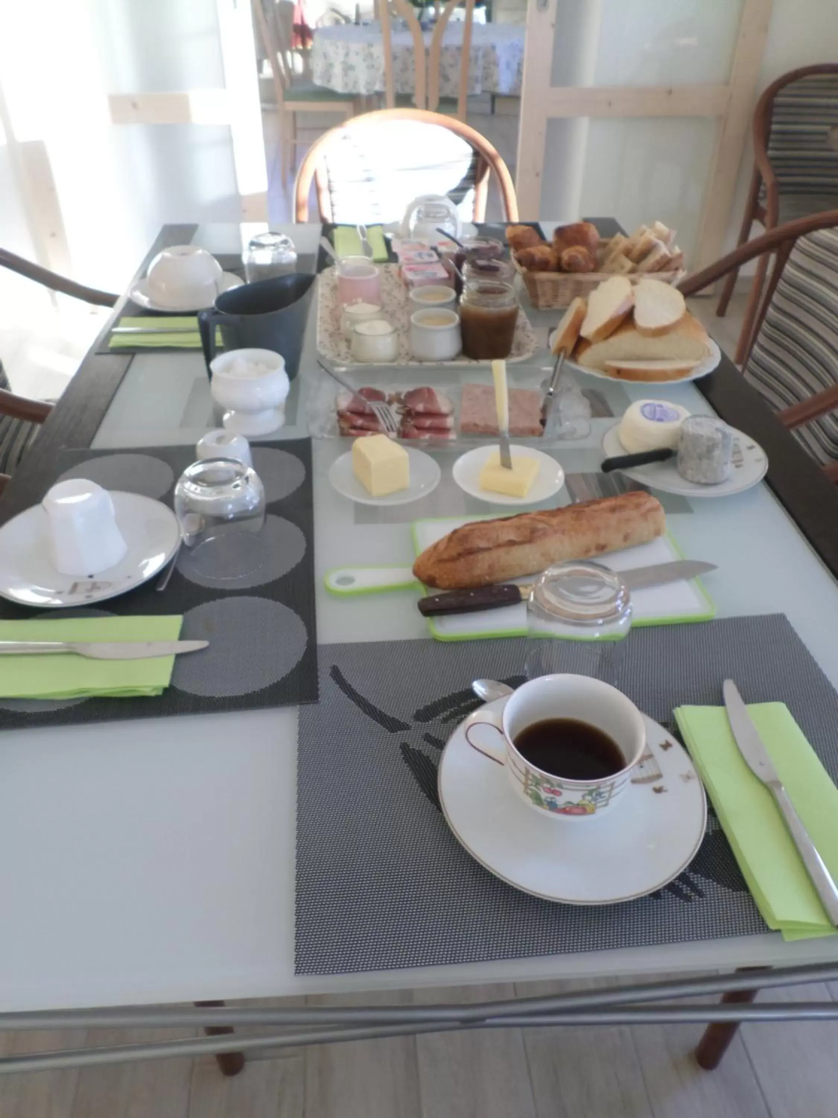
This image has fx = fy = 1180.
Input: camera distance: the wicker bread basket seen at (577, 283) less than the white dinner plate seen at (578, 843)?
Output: no
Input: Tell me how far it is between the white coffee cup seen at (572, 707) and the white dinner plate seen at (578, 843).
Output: Roughly 111 mm in a straight line.
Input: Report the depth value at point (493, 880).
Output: Around 921 mm.
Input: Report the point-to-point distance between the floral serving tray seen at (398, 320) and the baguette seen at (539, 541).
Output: Approximately 644 mm.
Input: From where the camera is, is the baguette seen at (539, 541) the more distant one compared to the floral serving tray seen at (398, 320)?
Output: no
